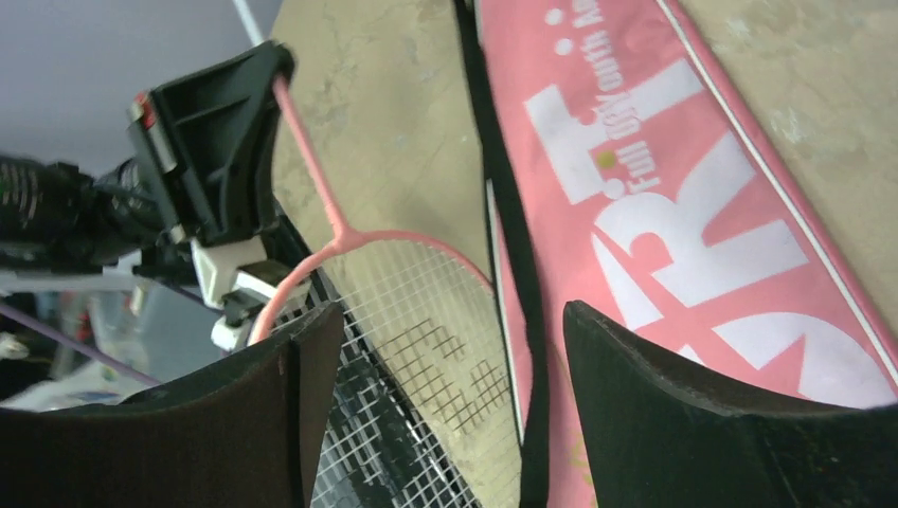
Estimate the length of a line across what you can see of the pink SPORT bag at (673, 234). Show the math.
True size ≈ 19.8 cm
Opposite edges: (493, 258), (813, 216)
Size in pixels = √((813 - 493)² + (258 - 216)²) = 323 px
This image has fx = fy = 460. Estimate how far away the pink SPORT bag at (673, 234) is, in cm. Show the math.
Depth = focal length · true size / size in pixels = 460 · 19.8 / 323 = 28.2 cm
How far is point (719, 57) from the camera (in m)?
0.287
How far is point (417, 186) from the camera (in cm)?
44.9
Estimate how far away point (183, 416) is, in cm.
6.2
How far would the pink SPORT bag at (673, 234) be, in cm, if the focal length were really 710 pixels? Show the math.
Depth = focal length · true size / size in pixels = 710 · 19.8 / 323 = 43.5 cm
